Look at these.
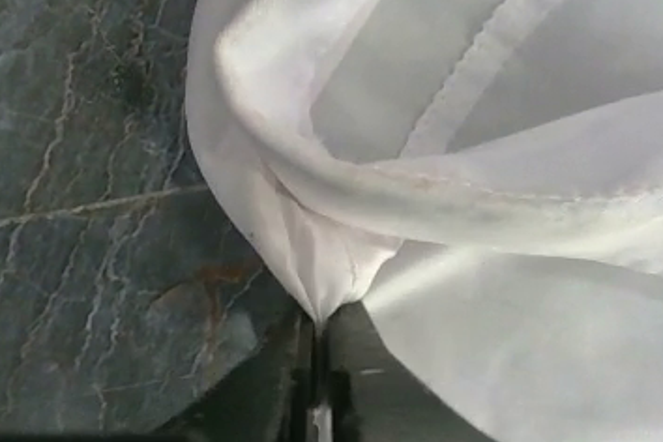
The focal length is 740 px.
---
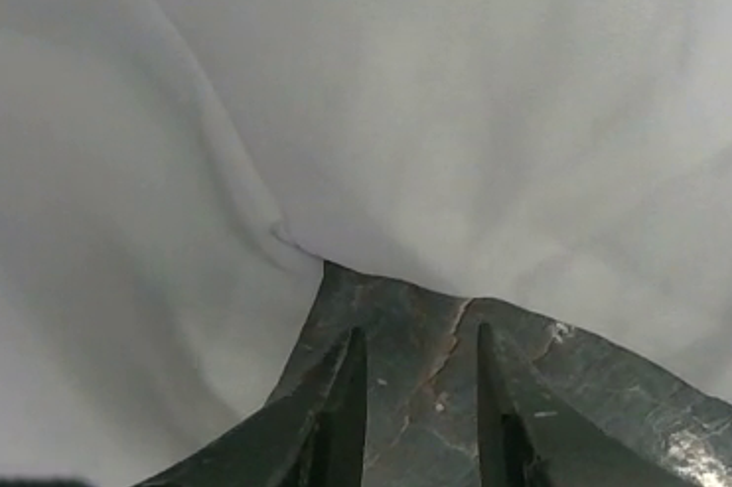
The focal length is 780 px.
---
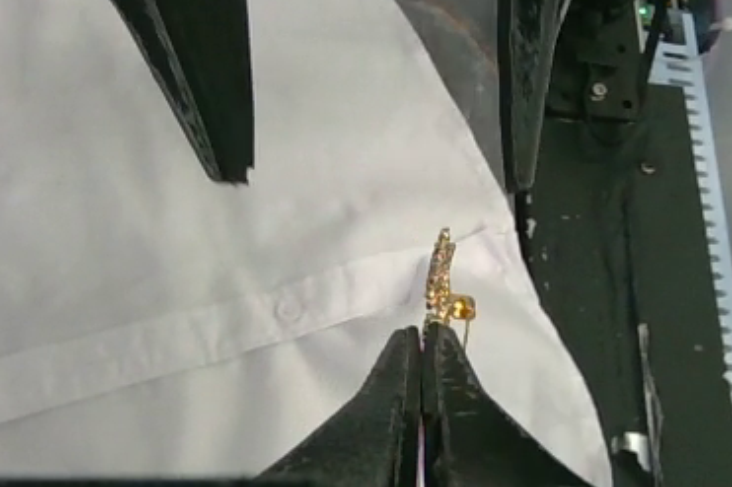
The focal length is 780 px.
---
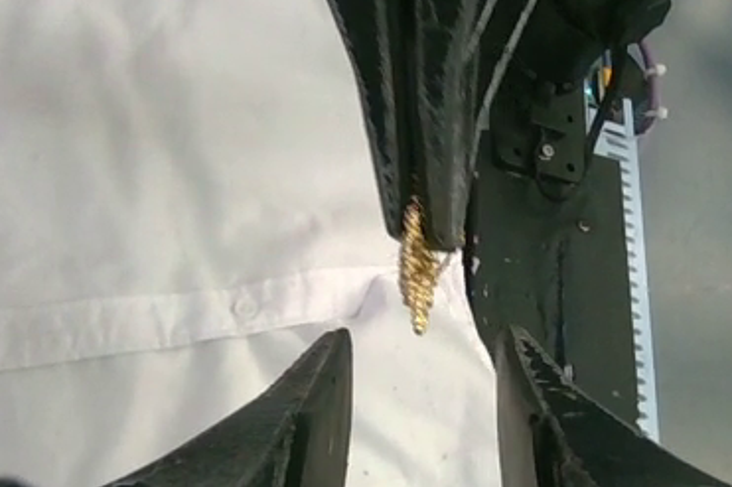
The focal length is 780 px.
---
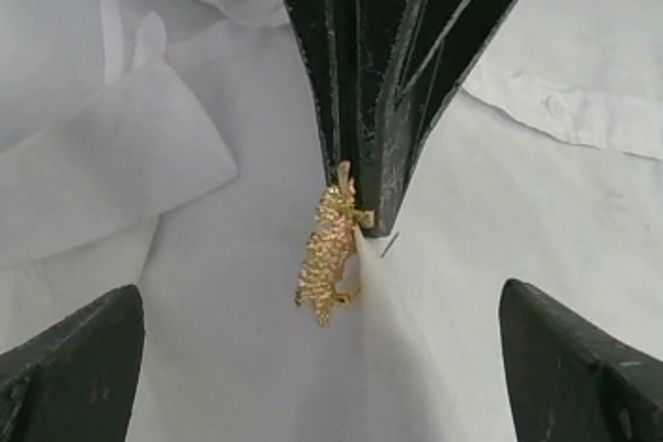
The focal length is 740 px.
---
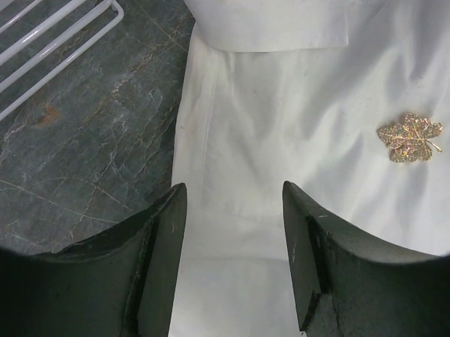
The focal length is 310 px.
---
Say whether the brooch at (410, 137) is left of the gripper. no
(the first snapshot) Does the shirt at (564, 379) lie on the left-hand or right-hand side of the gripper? right
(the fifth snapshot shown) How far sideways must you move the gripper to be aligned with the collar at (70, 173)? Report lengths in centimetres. left: 9.2
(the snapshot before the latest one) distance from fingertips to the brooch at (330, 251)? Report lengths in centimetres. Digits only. 3.0
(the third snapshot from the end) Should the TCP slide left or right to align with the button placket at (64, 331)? left
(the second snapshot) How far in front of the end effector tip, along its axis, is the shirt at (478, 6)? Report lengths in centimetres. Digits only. 4.2
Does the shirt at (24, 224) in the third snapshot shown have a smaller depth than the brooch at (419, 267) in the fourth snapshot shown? no
